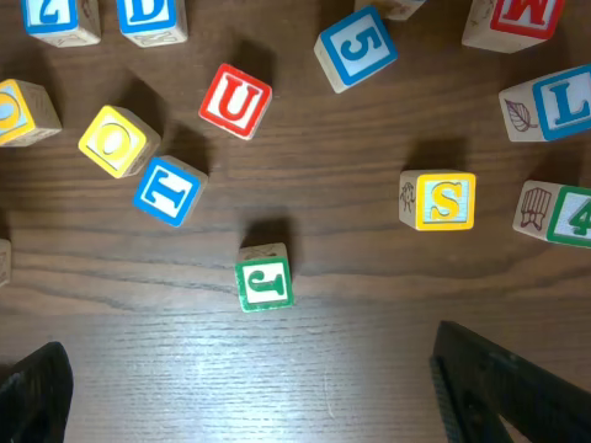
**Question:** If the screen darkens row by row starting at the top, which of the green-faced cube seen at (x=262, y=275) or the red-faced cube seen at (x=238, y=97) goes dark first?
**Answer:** the red-faced cube

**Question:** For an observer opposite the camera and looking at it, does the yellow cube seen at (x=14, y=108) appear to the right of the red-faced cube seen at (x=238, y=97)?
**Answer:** yes

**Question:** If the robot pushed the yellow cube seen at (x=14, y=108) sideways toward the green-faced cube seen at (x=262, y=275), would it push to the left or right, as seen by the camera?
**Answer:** right

